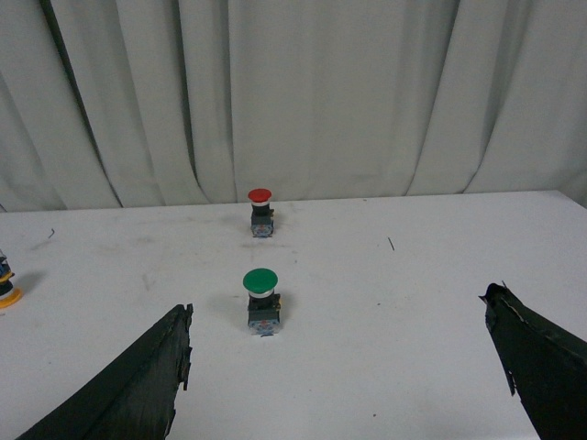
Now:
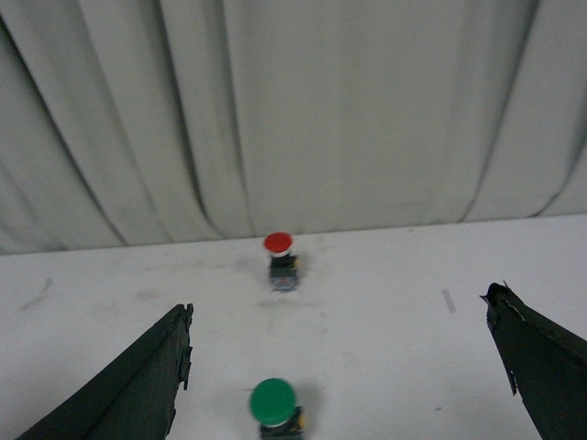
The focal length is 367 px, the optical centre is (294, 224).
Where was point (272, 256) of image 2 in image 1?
[254, 205]
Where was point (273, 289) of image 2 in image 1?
[254, 235]
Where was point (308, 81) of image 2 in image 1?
[288, 69]
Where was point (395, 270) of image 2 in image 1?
[351, 225]
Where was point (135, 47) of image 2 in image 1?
[155, 31]
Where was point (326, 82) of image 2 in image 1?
[302, 71]
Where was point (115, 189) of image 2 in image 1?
[120, 151]
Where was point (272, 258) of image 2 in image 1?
[254, 207]
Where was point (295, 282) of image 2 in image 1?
[272, 231]
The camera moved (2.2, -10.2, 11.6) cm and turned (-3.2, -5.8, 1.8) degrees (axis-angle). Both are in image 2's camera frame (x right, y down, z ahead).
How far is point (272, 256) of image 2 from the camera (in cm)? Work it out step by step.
Match in image 1: (254, 205)
Lens distortion: small
Corrected for the turn = (254, 205) rotated by (3.2, 5.8, -1.8) degrees = (290, 185)
Disparity in y = 185 - 256 = -71 px
Pixels from centre = 185 - 224 = -39 px
Depth = (focal length × move down - pixels from centre × move ahead) / disparity = (367 × (-10.2) - (-39) × 11.6) / (-71) = (-3743.4 - (-452.4)) / (-71) = -3291 / (-71) = 46.4 cm
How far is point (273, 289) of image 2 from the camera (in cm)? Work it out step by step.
Match in image 1: (254, 235)
Lens distortion: small
Corrected for the turn = (254, 235) rotated by (3.2, 5.8, -1.8) degrees = (291, 215)
Disparity in y = 215 - 289 = -74 px
Pixels from centre = 215 - 224 = -9 px
Depth = (focal length × move down - pixels from centre × move ahead) / disparity = (367 × (-10.2) - (-9) × 11.6) / (-74) = (-3743.4 - (-104.4)) / (-74) = -3639 / (-74) = 49.2 cm
